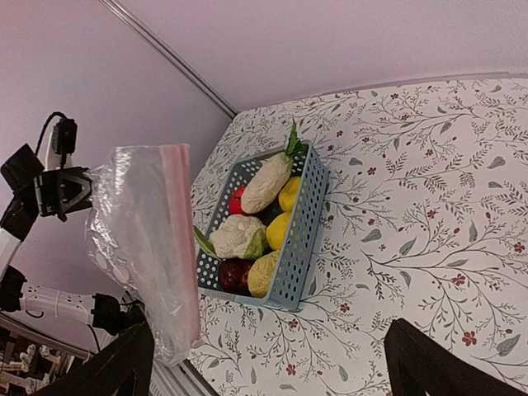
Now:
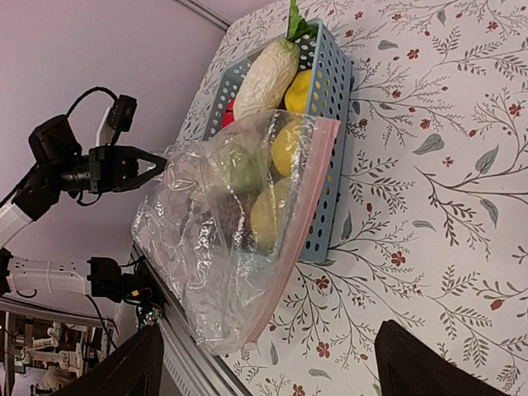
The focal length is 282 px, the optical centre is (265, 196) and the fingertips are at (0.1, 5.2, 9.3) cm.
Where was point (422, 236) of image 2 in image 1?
[361, 293]
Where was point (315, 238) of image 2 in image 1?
[291, 292]
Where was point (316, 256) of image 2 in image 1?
[290, 305]
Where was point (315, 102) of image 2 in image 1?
[300, 203]
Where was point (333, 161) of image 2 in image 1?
[308, 243]
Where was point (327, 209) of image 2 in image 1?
[300, 274]
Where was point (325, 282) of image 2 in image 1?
[295, 323]
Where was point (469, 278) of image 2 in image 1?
[390, 319]
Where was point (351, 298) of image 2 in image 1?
[312, 333]
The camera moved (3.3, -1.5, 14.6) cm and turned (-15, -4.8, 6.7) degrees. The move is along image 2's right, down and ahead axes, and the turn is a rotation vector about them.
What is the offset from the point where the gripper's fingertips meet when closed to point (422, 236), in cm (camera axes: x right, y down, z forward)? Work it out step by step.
Match in image 1: (361, 293)
Lens distortion: too large to triangulate
Depth: about 22.5 cm
Right of the camera: about 14.2 cm
Down from the camera: about 3.6 cm
Offset = (right, down, depth) - fingertips = (14.2, 3.6, 22.5) - (0.1, 5.2, 9.3) = (14.1, -1.6, 13.2) cm
Between the fingers? no
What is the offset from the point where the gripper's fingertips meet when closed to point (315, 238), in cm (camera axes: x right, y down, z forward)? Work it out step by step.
Match in image 1: (291, 292)
Lens distortion: too large to triangulate
Depth: about 28.1 cm
Right of the camera = (x - centre x) * depth / focal length = (315 - 265) * 28.1 / 282 = 5.0 cm
Down from the camera = (y - centre y) * depth / focal length = (238 - 196) * 28.1 / 282 = 4.2 cm
Offset = (right, down, depth) - fingertips = (5.0, 4.2, 28.1) - (0.1, 5.2, 9.3) = (4.9, -1.0, 18.8) cm
Between the fingers? no
